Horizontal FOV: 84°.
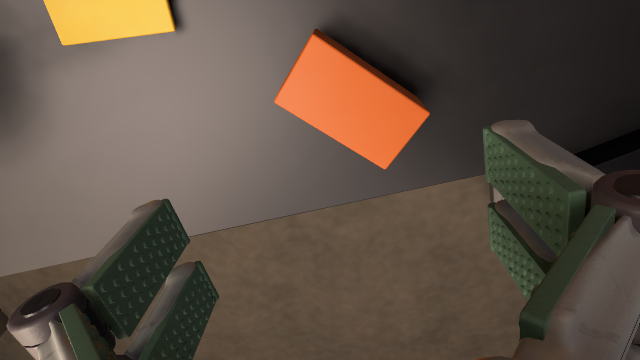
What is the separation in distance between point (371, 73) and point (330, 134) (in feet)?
0.188

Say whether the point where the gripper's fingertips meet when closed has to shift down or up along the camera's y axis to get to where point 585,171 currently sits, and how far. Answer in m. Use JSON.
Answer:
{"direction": "up", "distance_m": 0.018}

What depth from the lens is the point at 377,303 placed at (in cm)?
154.2

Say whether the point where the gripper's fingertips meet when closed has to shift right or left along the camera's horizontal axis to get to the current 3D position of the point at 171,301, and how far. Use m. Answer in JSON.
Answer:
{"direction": "left", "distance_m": 0.057}

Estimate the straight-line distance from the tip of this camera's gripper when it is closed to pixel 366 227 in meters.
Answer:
1.248

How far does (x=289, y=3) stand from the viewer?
0.960ft

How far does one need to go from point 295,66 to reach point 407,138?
0.348 feet

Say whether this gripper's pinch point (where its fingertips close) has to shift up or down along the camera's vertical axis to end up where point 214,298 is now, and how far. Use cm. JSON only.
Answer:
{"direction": "down", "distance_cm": 3.3}

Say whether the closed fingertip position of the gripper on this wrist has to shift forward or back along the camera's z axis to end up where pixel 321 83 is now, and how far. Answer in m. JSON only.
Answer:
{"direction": "forward", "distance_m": 0.137}

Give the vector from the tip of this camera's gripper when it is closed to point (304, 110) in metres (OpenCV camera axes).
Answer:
(-0.017, -0.071, 0.147)

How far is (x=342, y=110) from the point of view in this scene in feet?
0.925

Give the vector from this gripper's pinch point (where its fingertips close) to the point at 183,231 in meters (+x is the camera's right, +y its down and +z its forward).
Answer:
(-0.057, 0.004, 0.001)

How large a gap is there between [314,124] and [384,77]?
0.231ft

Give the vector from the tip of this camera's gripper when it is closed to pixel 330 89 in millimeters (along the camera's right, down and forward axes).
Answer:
(3, -86, 139)

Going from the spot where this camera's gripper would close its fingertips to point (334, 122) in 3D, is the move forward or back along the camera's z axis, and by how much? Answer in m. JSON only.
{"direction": "forward", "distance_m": 0.152}

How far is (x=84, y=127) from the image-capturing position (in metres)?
0.346

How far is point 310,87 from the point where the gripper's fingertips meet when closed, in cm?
16.4

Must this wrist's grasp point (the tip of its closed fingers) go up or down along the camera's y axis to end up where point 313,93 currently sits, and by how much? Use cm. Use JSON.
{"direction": "up", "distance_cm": 8.3}

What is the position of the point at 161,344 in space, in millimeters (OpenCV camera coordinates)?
(-50, 52, 113)

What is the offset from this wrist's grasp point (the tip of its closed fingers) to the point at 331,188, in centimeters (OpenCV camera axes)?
(0.7, -0.7, 23.7)
